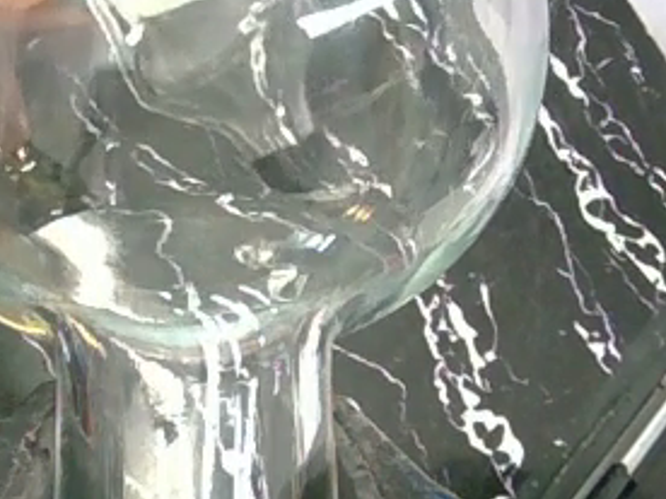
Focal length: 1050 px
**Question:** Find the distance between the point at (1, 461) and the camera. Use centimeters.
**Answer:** about 10.6 cm

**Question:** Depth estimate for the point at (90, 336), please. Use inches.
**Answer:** about 4.6 in

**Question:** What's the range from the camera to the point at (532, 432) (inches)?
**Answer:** about 22.7 in

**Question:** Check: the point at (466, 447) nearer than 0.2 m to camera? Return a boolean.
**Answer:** false

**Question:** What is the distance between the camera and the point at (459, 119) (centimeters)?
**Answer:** about 12.9 cm

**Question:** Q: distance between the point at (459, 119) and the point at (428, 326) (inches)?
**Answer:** about 16.8 in

